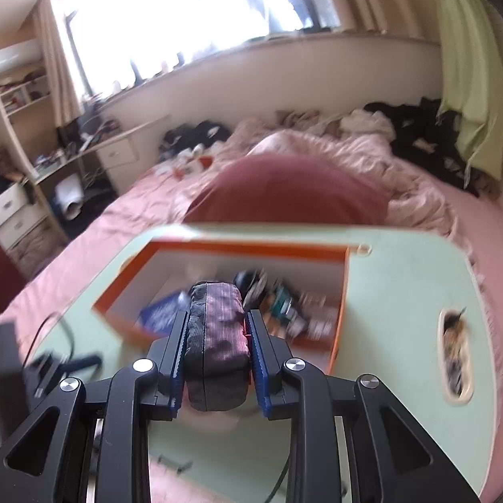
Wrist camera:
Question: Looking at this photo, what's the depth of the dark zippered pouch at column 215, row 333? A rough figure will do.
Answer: 10 cm.

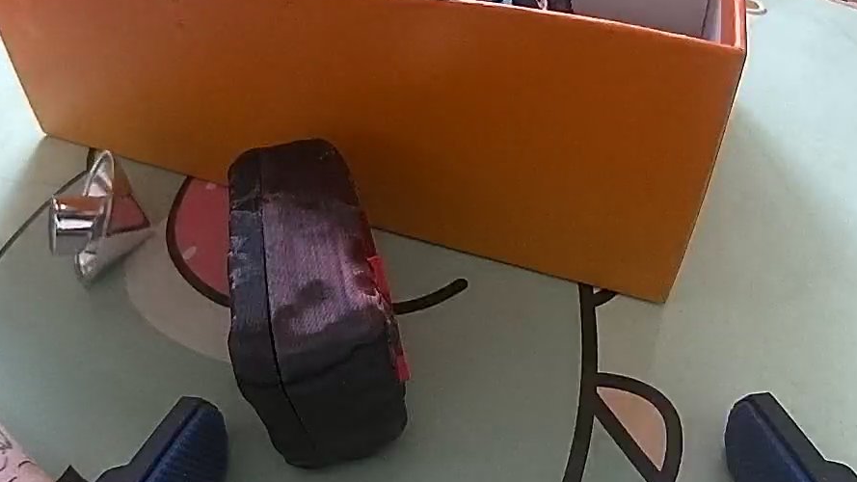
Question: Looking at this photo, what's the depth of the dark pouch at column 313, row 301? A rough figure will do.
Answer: 9 cm.

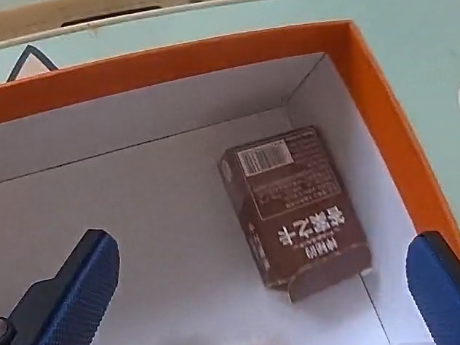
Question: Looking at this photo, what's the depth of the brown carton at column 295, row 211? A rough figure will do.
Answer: 17 cm.

